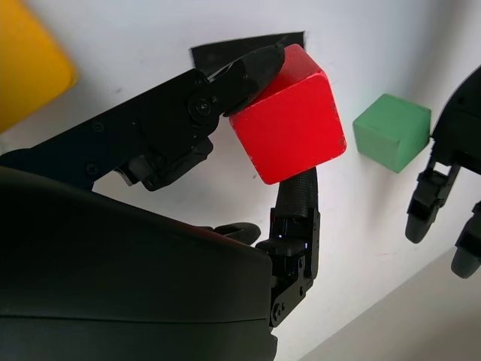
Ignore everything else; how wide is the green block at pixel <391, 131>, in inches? 2.5
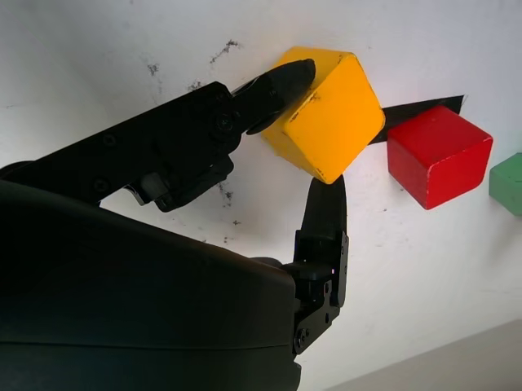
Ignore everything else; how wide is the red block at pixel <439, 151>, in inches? 2.7
